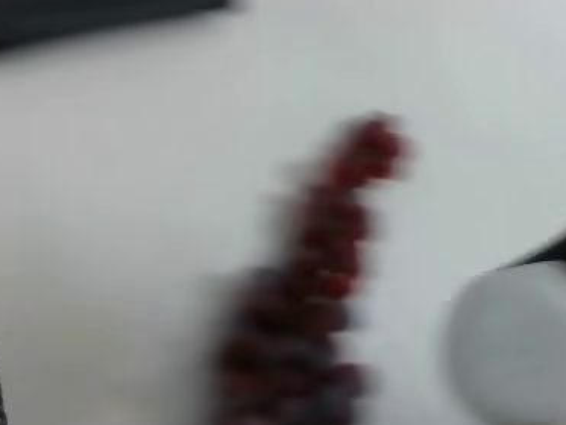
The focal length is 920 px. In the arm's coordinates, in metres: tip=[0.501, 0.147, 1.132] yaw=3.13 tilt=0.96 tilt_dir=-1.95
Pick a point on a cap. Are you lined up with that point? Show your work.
Cap: pixel (531, 349)
Where the gripper would land if it went straight down: below the picture
Error right in the picture ≈ 0.085 m
Error up in the picture ≈ 0.036 m
Picture right, in the arm's axes = (cos(yaw), sin(yaw)) = (cos(3.13), sin(3.13)) = (-1.000, 0.012)
Picture up, in the arm's axes = (-sin(yaw), cos(yaw)) = (-0.012, -1.000)
Move = error right × picture right + error up × picture up = 0.085 × (-1.000, 0.012) + 0.036 × (-0.012, -1.000) = (-0.085, -0.035) m
New position = tip + move = (0.501, 0.147) + (-0.085, -0.035) = (0.416, 0.112) m
Distance to move = √((-0.085)² + (-0.035)²) = 0.092 m
Lined up (within 0.02 m)? 0.092 ≥ 0.02, so no
